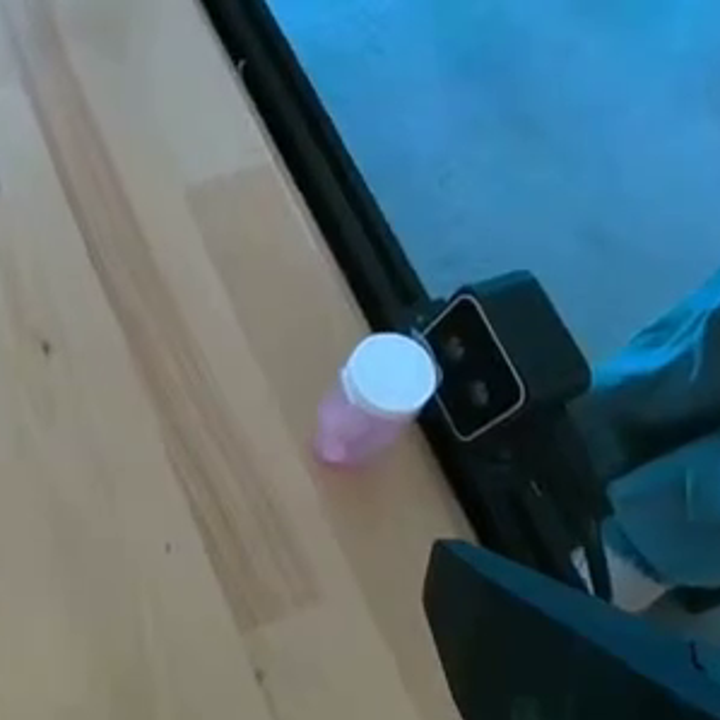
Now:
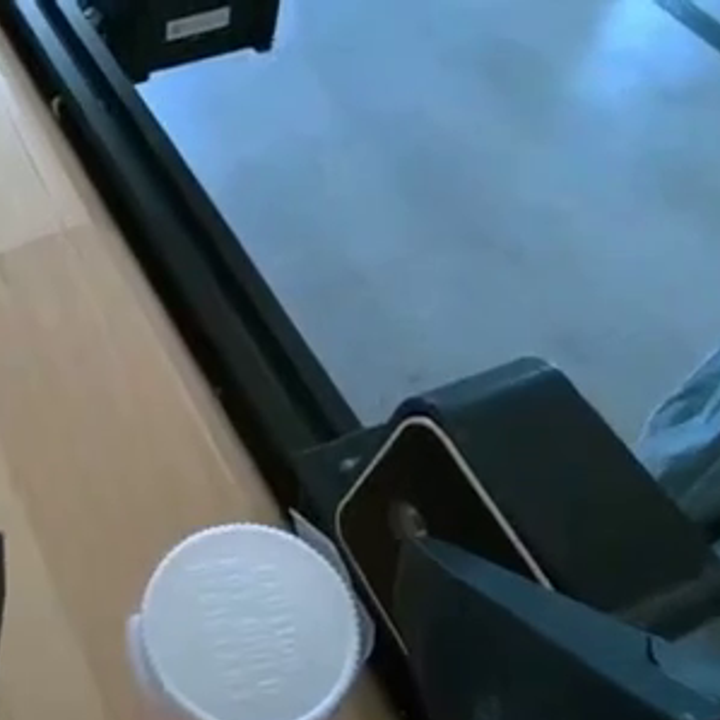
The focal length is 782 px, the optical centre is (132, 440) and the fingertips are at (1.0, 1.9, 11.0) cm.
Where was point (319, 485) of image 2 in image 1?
[403, 328]
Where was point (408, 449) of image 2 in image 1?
[459, 311]
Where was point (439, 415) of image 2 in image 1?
[478, 296]
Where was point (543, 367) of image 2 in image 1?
[528, 275]
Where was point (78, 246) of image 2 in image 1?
[264, 175]
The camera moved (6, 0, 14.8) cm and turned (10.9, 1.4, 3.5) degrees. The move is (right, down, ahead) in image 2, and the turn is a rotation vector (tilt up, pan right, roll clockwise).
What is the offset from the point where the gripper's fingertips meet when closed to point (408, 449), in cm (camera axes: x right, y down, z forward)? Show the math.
In image 1: (459, 311)
Lens distortion: small, but the shift is too small to rely on once the turn is undone
Estimated depth ≈ 12.5 cm
Right of the camera = (x - centre x) · depth / focal length = (408 - 132) · 12.5 / 782 = 4.4 cm
Down from the camera = (y - centre y) · depth / focal length = (449 - 440) · 12.5 / 782 = 0.1 cm
Offset = (right, down, depth) - fingertips = (4.4, 0.1, 12.5) - (1.0, 1.9, 11.0) = (3.4, -1.8, 1.5) cm
Between the fingers? no
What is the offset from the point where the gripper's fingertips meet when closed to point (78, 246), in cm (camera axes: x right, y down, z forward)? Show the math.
In image 1: (264, 175)
Lens distortion: small
With the camera's turn undone = (264, 175) rotated by (-10.9, -1.4, -3.5) degrees = (228, 327)
Shift in x = 228 - 78 = 150 px
Pixels from centre = 228 - 132 = 96 px
Depth = (focal length · move right - pixels from centre · move ahead) / shift = (782 · 6 - 96 · 14.8) / 150 = (4692 - 1420.8) / 150 = 3271.2 / 150 = 21.8 cm
Right of the camera = (x - centre x) · depth / focal length = (78 - 132) · 21.8 / 782 = -1.5 cm
Down from the camera = (y - centre y) · depth / focal length = (246 - 440) · 21.8 / 782 = -5.4 cm
Offset = (right, down, depth) - fingertips = (-1.5, -5.4, 21.8) - (1.0, 1.9, 11.0) = (-2.5, -7.3, 10.8) cm
Between the fingers? no
